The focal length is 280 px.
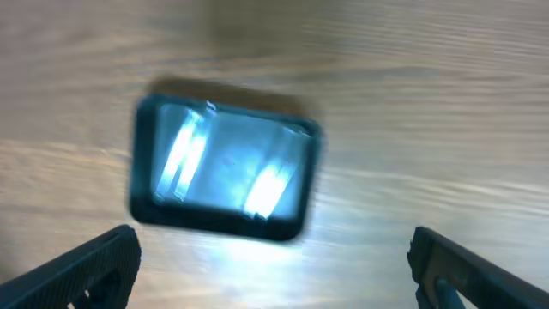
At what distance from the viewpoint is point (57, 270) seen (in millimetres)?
66

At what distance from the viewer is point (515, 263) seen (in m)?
0.331

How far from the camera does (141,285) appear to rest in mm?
329

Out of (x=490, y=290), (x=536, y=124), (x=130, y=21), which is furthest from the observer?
(x=536, y=124)

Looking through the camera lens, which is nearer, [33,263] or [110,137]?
[110,137]

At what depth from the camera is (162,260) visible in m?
0.323

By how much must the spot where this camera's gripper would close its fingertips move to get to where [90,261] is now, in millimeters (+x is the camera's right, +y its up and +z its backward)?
(-49, 1, 24)

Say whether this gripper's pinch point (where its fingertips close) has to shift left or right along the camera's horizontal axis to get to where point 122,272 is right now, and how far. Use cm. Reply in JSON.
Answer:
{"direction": "left", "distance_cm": 4.8}

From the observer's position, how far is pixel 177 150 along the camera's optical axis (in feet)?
0.986

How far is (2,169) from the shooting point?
305 mm

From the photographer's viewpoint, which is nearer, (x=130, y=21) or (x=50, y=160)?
(x=130, y=21)

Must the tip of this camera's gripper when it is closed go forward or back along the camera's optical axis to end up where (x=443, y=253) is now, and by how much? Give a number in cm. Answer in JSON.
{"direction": "back", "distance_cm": 2.2}

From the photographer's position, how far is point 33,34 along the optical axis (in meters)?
0.283

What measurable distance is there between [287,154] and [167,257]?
18.3 centimetres

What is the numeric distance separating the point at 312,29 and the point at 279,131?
0.110m

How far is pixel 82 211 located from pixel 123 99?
13.5 cm

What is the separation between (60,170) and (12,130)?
64mm

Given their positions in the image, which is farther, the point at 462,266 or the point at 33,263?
the point at 33,263

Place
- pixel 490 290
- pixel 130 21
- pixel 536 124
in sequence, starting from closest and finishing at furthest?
pixel 490 290
pixel 130 21
pixel 536 124

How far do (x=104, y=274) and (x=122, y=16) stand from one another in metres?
0.289

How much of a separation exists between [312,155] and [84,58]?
25.9cm

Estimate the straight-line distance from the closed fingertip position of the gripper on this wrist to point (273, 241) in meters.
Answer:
0.234

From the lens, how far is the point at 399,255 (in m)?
0.326

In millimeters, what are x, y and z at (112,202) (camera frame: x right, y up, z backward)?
(-181, -50, -311)

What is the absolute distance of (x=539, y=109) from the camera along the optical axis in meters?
0.301

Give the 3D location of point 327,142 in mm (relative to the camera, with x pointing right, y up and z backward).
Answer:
(57, 16, -303)

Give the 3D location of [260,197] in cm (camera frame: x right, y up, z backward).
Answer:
(-1.6, -4.5, -31.1)
